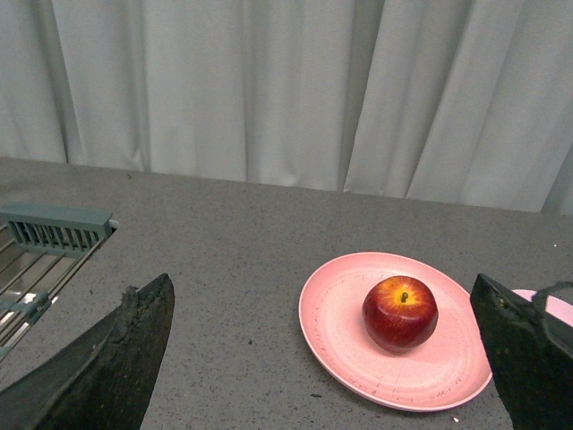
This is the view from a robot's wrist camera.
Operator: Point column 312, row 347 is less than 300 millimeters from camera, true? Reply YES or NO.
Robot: NO
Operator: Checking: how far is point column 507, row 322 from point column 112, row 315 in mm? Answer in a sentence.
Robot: distance from point column 507, row 322 to point column 112, row 315 is roughly 91 millimeters
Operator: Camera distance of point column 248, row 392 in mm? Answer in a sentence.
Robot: Relative to the camera, point column 248, row 392 sits at a depth of 367 millimeters.
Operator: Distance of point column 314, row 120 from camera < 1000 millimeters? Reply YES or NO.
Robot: YES
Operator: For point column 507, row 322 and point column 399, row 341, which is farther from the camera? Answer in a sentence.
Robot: Of point column 507, row 322 and point column 399, row 341, the more remote from the camera is point column 399, row 341.
